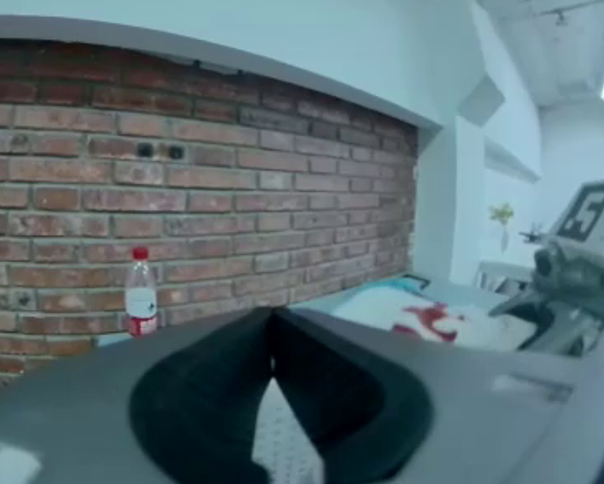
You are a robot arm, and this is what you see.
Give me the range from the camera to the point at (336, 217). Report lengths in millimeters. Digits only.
862
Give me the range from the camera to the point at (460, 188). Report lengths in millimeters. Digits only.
1030
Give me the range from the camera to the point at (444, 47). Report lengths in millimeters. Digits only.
862
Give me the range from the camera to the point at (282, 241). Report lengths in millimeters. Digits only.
744
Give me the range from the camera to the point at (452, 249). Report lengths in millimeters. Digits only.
1067
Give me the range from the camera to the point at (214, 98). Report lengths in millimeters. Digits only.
533
